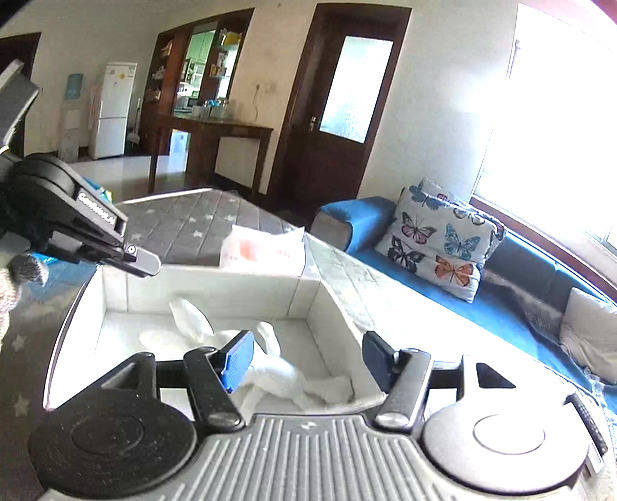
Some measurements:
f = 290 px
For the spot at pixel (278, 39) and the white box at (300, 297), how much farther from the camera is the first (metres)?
The spot at pixel (278, 39) sits 1.67 meters further back.

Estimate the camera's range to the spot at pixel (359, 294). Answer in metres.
The spot at pixel (359, 294) sits about 0.49 meters away.

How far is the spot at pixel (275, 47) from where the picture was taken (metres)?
Maybe 2.09 meters.

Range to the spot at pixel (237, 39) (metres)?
Looks like 2.39 meters.

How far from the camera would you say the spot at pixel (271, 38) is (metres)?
Roughly 2.07 meters from the viewpoint.

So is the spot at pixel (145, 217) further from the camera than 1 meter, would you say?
no

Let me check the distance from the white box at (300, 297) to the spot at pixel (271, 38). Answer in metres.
Roughly 2.83 meters.

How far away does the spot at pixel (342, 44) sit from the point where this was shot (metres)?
I'd estimate 2.01 meters.

